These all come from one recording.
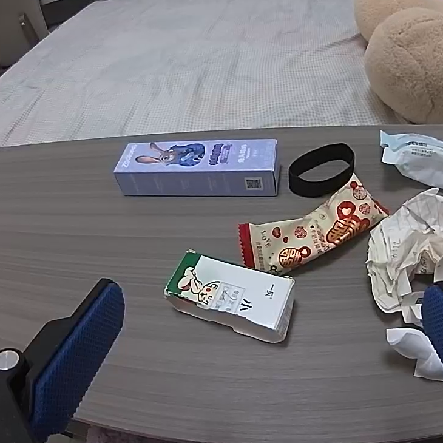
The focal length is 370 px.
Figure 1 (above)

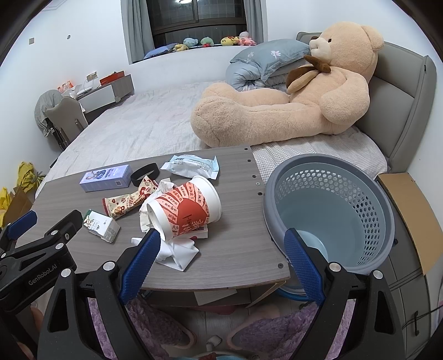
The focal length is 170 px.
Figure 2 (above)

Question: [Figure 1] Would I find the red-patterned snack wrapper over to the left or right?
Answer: right

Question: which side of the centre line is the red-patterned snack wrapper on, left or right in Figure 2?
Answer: left

